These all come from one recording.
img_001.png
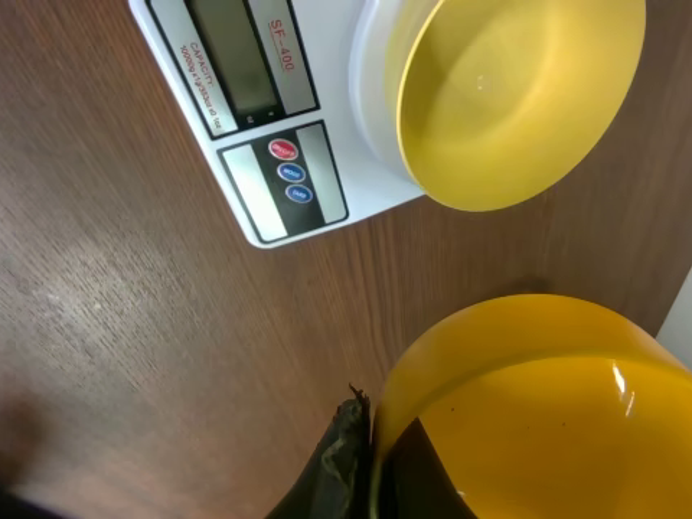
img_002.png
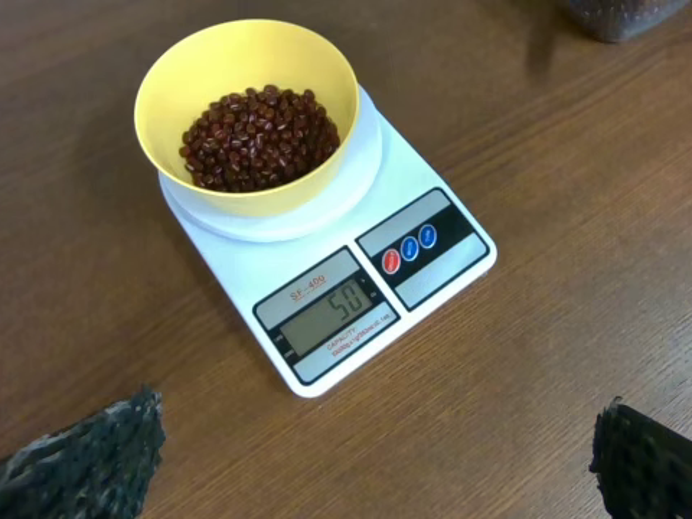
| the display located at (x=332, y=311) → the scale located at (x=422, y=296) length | 54 millimeters |
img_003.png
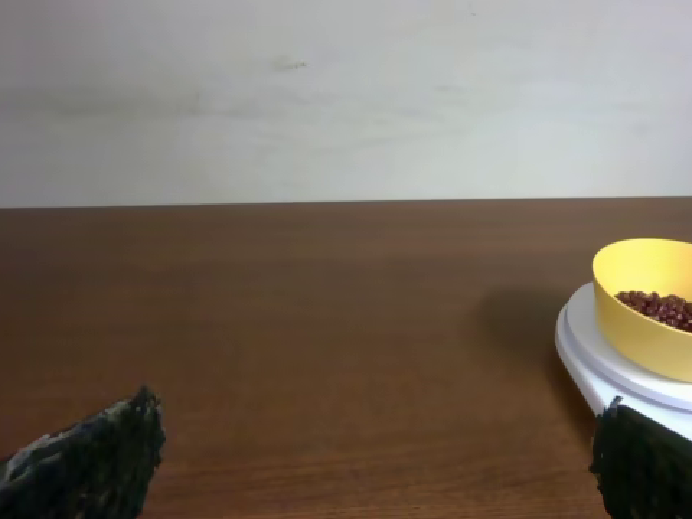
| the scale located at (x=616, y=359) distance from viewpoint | 297 millimeters |
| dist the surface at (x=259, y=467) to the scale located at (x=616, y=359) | 239 millimeters |
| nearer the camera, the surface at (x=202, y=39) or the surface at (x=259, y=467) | The surface at (x=259, y=467) |
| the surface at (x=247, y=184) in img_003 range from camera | 616 millimeters |
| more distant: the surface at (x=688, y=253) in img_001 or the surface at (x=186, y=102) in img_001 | The surface at (x=688, y=253) in img_001 |
